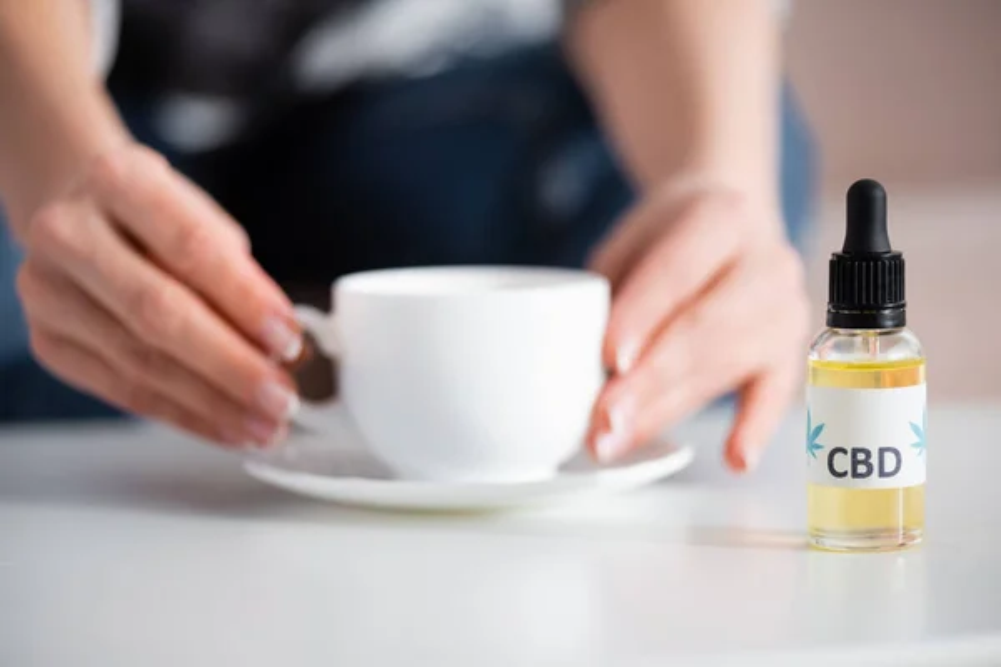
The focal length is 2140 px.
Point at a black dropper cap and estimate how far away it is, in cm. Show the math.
Pixel: (866, 267)
Endpoints: (866, 179), (866, 327)
Apparent size = 327 - 179 = 148 px
True size: about 4.2 cm
Depth = focal length * true size / apparent size = 2140 * 4.2 / 148 = 60.7 cm
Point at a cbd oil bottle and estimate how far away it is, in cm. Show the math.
Pixel: (866, 397)
Endpoints: (866, 180), (866, 547)
Apparent size = 547 - 180 = 367 px
True size: about 10.6 cm
Depth = focal length * true size / apparent size = 2140 * 10.6 / 367 = 61.8 cm
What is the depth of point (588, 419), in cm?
67.8
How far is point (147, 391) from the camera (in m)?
0.740
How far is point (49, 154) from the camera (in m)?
0.819
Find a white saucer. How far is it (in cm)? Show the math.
Pixel: (382, 491)
Endpoints: (246, 467), (683, 467)
Apparent size = 683 - 246 = 437 px
True size: about 13.7 cm
Depth = focal length * true size / apparent size = 2140 * 13.7 / 437 = 67.1 cm
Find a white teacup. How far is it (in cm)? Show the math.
Pixel: (467, 367)
Endpoints: (324, 351), (601, 374)
Apparent size = sqrt((601 - 324)^2 + (374 - 351)^2) = 278 px
True size: about 8.6 cm
Depth = focal length * true size / apparent size = 2140 * 8.6 / 278 = 66.2 cm
